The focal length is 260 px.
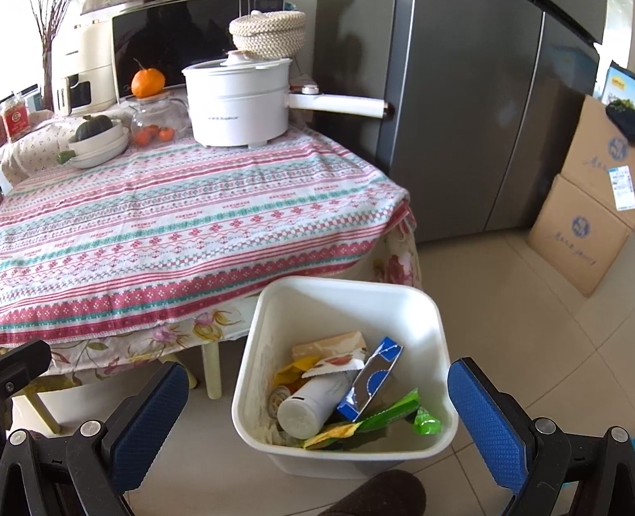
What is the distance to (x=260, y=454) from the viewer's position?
1.306 feet

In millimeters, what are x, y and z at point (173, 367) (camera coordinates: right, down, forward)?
(-52, 39, 92)

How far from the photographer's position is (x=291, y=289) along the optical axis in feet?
1.18

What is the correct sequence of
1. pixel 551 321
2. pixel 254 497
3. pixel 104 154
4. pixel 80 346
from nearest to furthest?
pixel 80 346
pixel 254 497
pixel 104 154
pixel 551 321

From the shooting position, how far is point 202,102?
0.48 m

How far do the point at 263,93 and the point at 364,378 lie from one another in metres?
0.50

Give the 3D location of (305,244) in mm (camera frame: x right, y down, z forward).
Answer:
(-14, -16, 340)

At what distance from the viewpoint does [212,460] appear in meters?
0.38

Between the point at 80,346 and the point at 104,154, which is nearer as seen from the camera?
the point at 80,346

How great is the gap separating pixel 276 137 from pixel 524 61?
683mm

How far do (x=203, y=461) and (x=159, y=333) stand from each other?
269 mm

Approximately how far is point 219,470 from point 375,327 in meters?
0.35

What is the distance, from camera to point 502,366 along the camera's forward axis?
51.7 cm

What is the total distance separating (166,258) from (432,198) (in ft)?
2.02

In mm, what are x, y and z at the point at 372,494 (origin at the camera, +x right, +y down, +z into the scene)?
(73, 314, 289)

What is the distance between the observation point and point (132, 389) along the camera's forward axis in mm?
448

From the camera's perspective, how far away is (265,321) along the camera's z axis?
12.85 inches

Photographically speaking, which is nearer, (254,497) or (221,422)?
(254,497)

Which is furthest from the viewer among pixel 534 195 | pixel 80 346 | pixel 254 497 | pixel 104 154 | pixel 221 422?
pixel 534 195

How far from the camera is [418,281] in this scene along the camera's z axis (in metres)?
0.49

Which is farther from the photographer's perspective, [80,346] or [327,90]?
[327,90]

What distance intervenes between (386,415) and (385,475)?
0.22 m

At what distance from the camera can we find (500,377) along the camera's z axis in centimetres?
49.4
